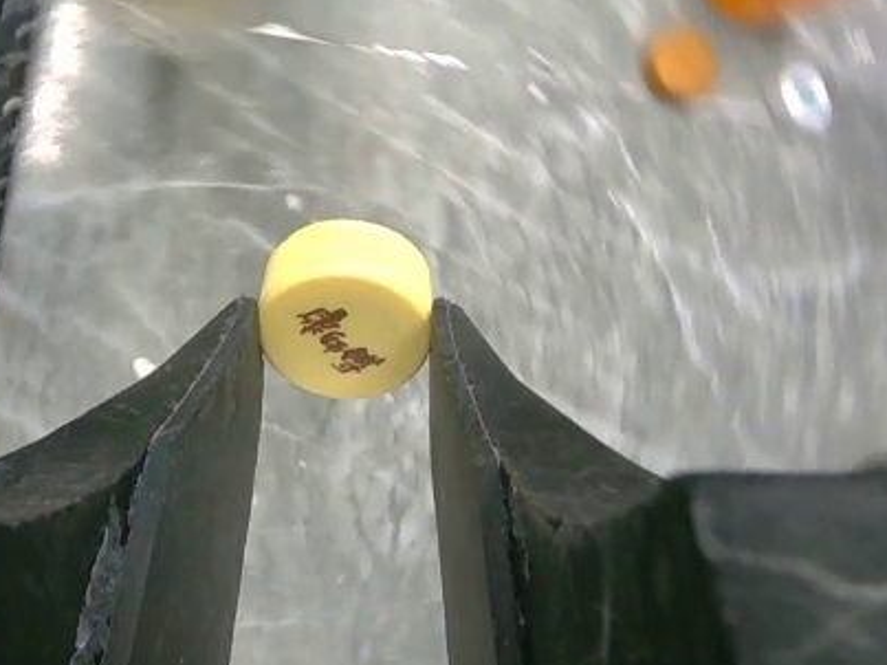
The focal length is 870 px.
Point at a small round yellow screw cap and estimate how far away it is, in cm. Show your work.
Position in the image: (346, 289)
Edges: (260, 309), (430, 309)
Apparent size = 430 - 260 = 170 px
Actual size ≈ 2.7 cm
Distance from the camera = focal length · actual size / apparent size = 870 · 2.7 / 170 = 13.8 cm
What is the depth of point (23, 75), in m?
0.41
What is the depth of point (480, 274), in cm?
44.3
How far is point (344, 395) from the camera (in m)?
0.15
